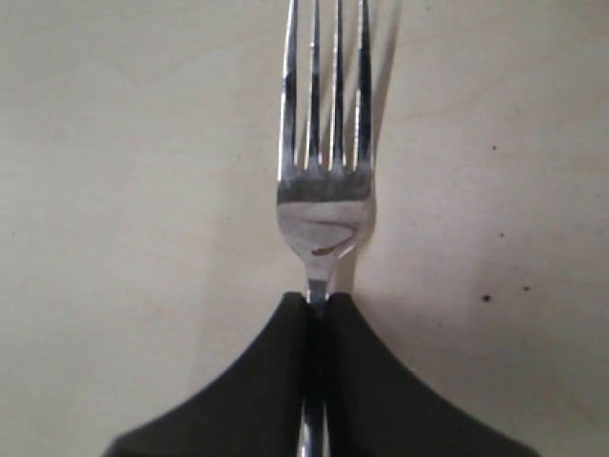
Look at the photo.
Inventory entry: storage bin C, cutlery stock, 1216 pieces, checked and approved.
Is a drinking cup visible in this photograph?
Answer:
No, there is none.
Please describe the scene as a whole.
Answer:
A shiny metal fork extends from the bottom of the view to the top, with its tines pointing upward and cut off by the upper edge. Two dark gripper jaws meet over its handle at the bottom. The background is a pale, beige surface marked with several small dark spots.
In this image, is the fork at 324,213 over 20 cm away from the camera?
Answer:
no
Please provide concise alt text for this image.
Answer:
A metal fork with four tines above a pale, speckled surface, with dark gripper jaws at the bottom.
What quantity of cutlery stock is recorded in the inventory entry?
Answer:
1216 pieces
